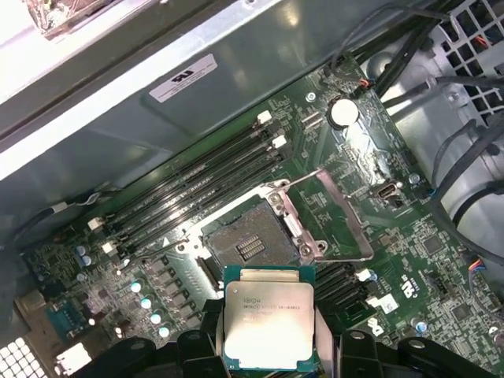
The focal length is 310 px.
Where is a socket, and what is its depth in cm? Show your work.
Location: (250, 241)
Opposite edges: (220, 264), (284, 227)
Size in pixels = √((284 - 220)² + (264 - 227)²) = 74 px
Physical size ≈ 5.8 cm
Depth = focal length × physical size / size in pixels = 310 × 5.8 / 74 = 24.3 cm
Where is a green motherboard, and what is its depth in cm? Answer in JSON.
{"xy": [378, 260], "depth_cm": 24.7}
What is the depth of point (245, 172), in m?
0.244
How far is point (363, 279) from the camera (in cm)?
22.9
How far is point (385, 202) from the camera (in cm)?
24.5
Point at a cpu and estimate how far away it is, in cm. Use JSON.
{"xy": [268, 326], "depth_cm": 14.5}
